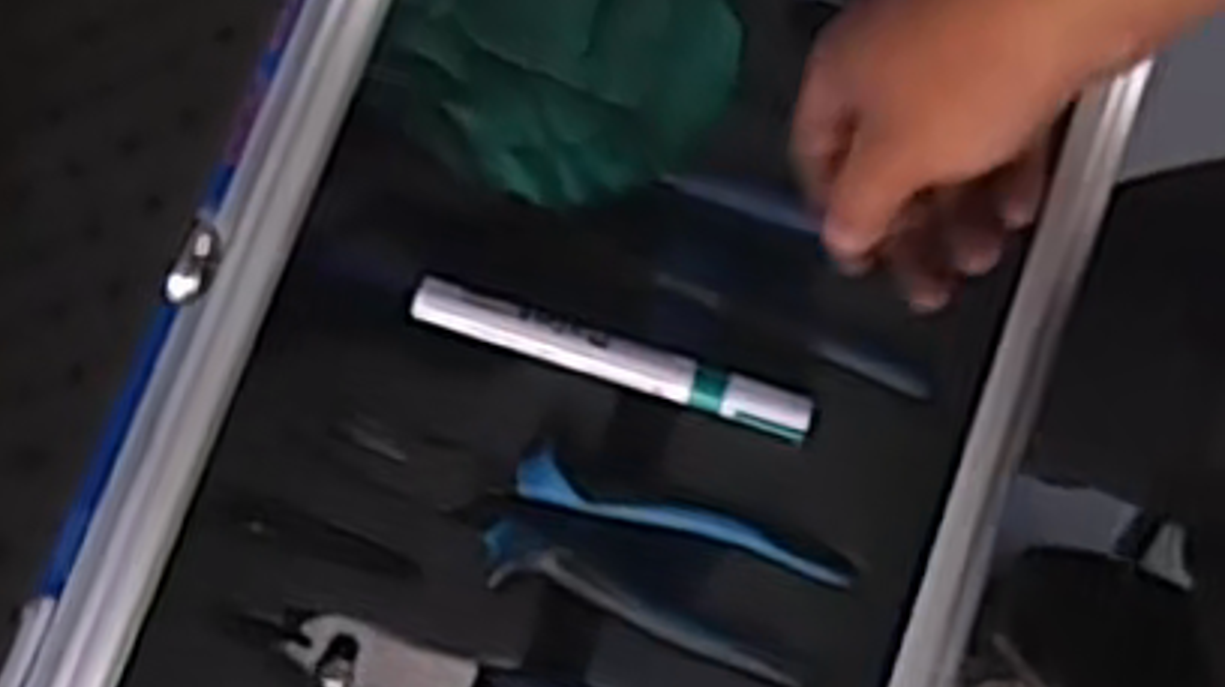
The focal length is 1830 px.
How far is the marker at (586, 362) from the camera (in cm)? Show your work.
Edge pixels: (411, 297), (812, 423)
Physical size across the view ≈ 14.9 cm
Size in pixels = √((812 - 411)² + (423 - 297)²) = 420 px
Depth = focal length · physical size / size in pixels = 1830 · 14.9 / 420 = 64.9 cm
